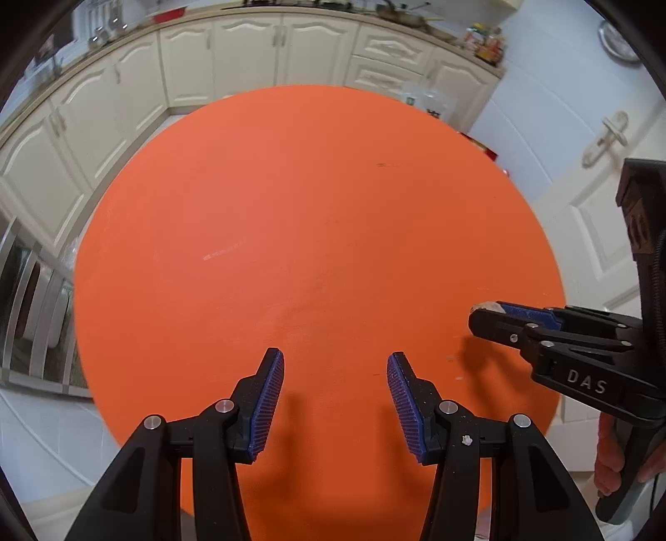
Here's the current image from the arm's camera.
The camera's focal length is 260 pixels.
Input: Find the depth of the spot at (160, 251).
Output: 226mm.
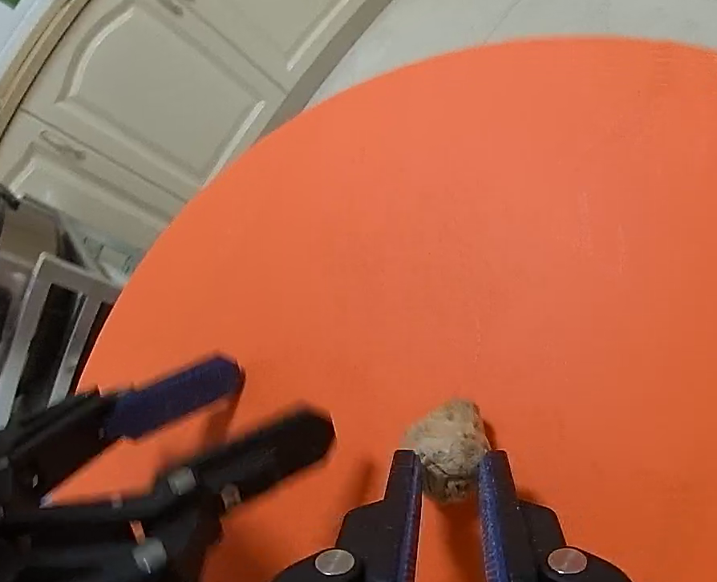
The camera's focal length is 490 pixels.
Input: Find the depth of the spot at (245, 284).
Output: 212mm.
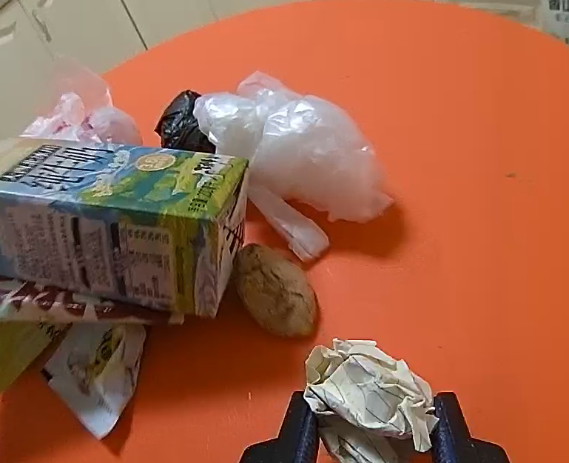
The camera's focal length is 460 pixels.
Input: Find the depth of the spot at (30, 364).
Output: 209mm.
